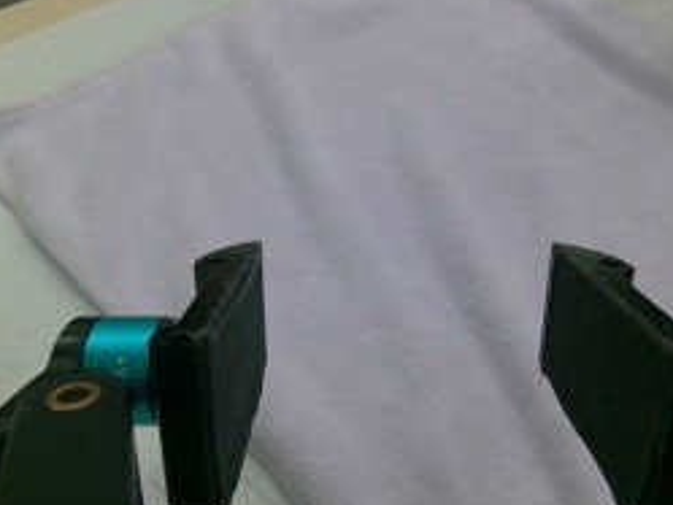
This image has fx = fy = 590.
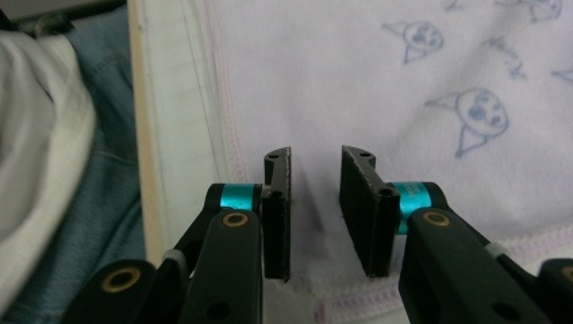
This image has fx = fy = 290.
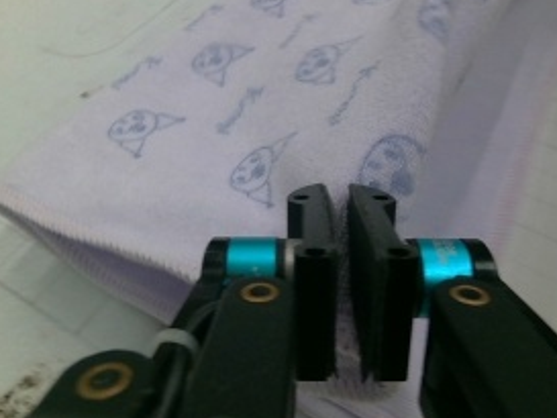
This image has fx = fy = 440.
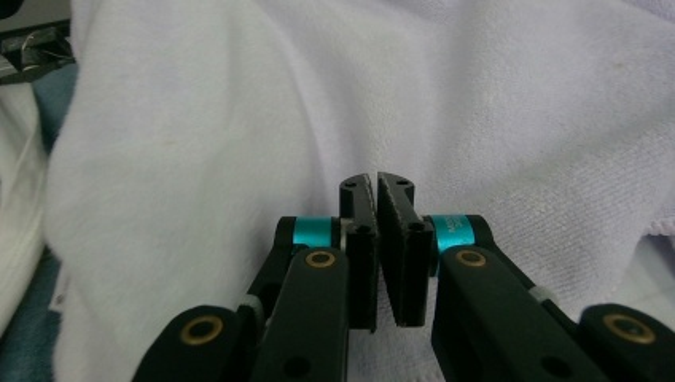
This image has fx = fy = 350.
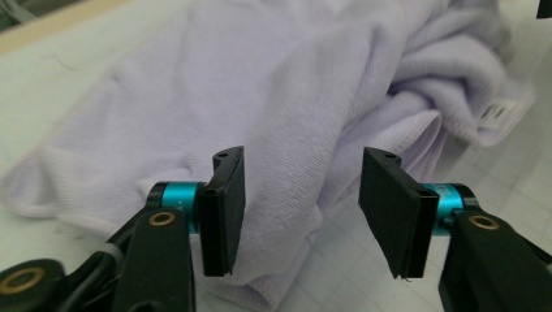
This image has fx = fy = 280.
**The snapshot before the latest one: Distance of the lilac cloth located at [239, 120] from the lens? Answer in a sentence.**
From where the picture was taken, the lilac cloth located at [239, 120] is about 18.9 cm away.

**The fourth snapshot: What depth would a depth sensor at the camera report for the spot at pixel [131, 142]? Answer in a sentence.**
The depth of the spot at pixel [131, 142] is 18.1 cm.

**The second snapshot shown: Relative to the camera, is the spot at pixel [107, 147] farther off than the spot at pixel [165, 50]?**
Yes

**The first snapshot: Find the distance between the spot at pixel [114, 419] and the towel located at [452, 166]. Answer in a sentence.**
Going straight from the spot at pixel [114, 419] to the towel located at [452, 166] covers 23.1 cm.

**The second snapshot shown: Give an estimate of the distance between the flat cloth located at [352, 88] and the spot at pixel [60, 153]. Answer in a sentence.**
In the real scene, the flat cloth located at [352, 88] and the spot at pixel [60, 153] are separated by 20.6 cm, point to point.

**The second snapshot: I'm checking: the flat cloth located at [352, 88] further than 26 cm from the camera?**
No

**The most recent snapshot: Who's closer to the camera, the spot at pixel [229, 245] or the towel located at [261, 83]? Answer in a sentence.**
Out of the spot at pixel [229, 245] and the towel located at [261, 83], closest to the camera is the spot at pixel [229, 245].

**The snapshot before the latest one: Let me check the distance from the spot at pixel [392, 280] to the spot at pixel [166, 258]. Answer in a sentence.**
The vector from the spot at pixel [392, 280] to the spot at pixel [166, 258] has a length of 11.5 cm.

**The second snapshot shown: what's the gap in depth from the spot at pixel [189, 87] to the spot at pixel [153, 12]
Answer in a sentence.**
How much farther the spot at pixel [153, 12] is than the spot at pixel [189, 87] from the camera: 3.1 cm.

